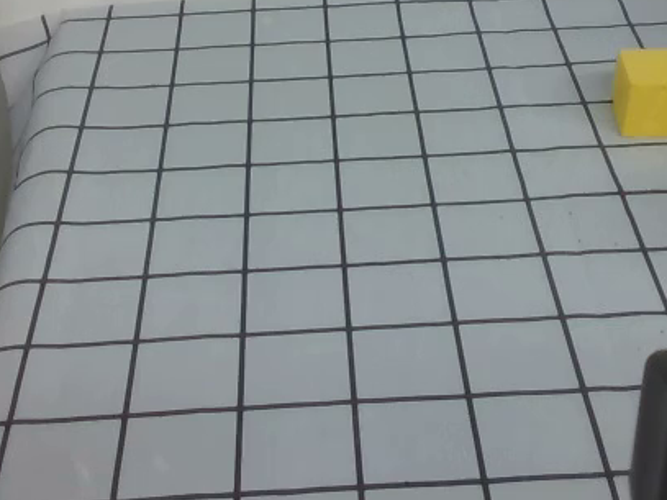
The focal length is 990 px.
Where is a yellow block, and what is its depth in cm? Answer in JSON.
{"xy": [654, 81], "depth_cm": 58.8}
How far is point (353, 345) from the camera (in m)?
0.488
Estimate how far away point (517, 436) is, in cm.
44.4
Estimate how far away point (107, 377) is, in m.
0.478
